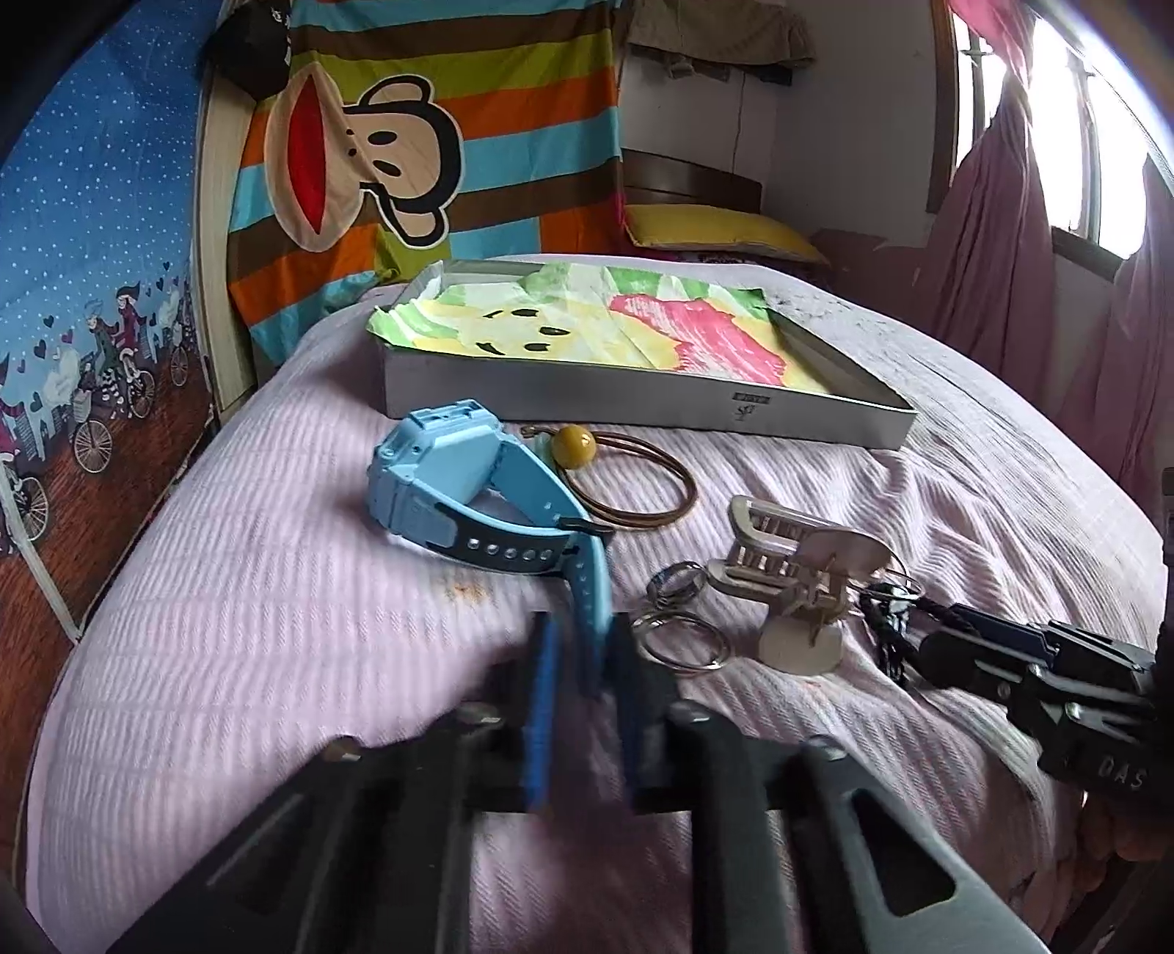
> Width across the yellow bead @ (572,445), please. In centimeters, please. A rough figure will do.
2
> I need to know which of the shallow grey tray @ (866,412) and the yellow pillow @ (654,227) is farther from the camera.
yellow pillow
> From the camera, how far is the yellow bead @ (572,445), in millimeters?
180
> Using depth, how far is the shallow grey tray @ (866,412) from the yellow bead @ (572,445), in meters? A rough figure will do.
0.20
